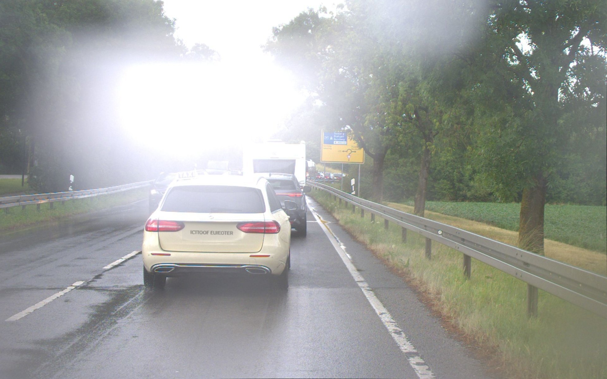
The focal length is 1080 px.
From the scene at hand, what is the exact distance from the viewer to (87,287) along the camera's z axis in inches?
552

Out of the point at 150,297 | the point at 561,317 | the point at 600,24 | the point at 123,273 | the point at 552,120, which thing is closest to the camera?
the point at 561,317

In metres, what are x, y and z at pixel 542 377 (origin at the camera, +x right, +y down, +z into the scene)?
(1.70, 1.34, 7.62)

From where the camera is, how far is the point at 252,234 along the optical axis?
12835 millimetres

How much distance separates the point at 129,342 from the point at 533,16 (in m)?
12.7

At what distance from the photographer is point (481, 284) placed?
1414 cm

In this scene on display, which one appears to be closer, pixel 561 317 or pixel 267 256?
pixel 561 317

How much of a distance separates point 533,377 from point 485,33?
15.9m

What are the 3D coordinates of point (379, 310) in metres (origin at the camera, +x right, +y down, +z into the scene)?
(0.85, 1.36, 11.87)

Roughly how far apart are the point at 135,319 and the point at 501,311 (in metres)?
3.68

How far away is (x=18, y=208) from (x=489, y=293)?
70.2 feet

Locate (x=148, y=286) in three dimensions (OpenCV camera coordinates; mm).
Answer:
(-1807, 1188, 12821)

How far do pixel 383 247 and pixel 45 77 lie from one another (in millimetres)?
27128

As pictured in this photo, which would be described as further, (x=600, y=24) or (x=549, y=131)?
(x=549, y=131)

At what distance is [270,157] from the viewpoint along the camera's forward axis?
128 feet

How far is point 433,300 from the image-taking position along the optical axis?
12.8 metres

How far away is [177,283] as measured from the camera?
42.1 ft

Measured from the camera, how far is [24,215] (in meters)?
30.1

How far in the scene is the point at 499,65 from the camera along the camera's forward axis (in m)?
23.2

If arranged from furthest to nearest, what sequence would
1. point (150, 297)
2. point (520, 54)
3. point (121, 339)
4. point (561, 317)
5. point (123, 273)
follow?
point (520, 54)
point (123, 273)
point (150, 297)
point (561, 317)
point (121, 339)

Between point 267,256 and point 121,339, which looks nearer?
point 121,339

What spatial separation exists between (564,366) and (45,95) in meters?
45.2

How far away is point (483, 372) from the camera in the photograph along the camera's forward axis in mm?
8275
